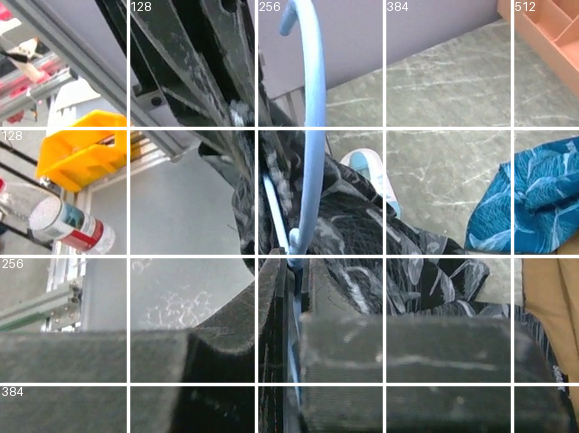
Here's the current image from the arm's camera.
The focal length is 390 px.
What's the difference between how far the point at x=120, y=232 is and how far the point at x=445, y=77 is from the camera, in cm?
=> Estimated 11.0 centimetres.
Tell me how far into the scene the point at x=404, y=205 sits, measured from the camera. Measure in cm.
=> The point at x=404, y=205 sits about 57.7 centimetres away.
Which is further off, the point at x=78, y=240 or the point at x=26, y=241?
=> Farther: the point at x=26, y=241
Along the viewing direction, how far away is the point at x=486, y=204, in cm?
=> I'd estimate 51.6 centimetres.
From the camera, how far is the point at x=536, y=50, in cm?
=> Depth: 60.7 centimetres.
